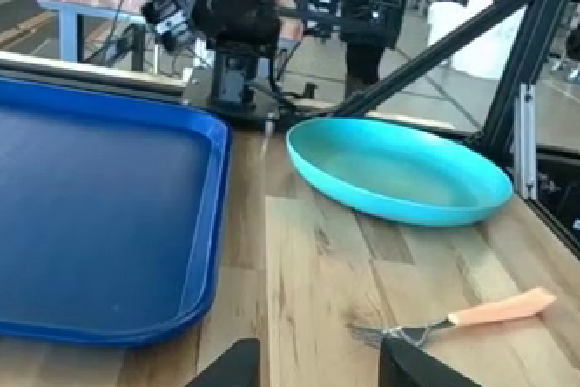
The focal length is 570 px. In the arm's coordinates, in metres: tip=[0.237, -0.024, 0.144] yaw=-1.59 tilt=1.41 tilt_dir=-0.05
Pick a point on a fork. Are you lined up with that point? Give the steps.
Fork: pixel (525, 305)
Spot straight below the gripper: below the picture
Offset right in the picture ≈ 0.213 m
Offset up in the picture ≈ 0.292 m
Picture right, in the arm's axes = (cos(yaw), sin(yaw)) = (cos(-1.59), sin(-1.59)) = (-0.019, -1.000)
Picture up, in the arm's axes = (-sin(yaw), cos(yaw)) = (1.000, -0.019)
Move = offset right × picture right + offset up × picture up = 0.213 × (-0.019, -1.000) + 0.292 × (1.000, -0.019) = (0.288, -0.219) m
New position = tip + move = (0.237, -0.024) + (0.288, -0.219) = (0.525, -0.243) m
Distance to move = √(0.288² + (-0.219)²) = 0.362 m
Lined up (within 0.02 m)? 0.362 ≥ 0.02, so no
